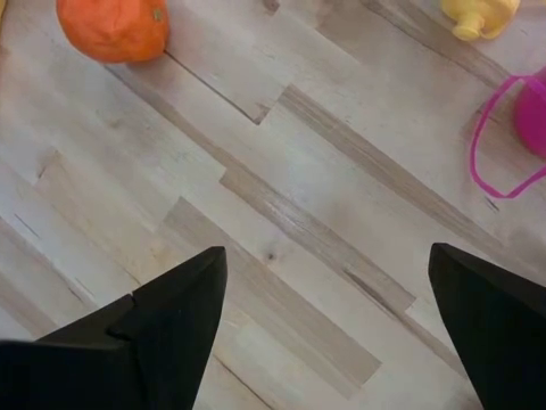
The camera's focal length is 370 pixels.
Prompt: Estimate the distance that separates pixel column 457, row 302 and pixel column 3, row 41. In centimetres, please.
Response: around 44.0 cm

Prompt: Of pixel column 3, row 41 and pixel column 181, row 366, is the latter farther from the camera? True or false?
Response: false

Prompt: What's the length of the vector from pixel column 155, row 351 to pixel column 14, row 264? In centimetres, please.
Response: around 38.4 cm

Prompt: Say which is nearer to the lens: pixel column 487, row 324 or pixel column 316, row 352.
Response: pixel column 487, row 324

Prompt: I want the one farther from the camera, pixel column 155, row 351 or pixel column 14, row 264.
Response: pixel column 14, row 264

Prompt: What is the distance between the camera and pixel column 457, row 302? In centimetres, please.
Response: around 8.9 cm

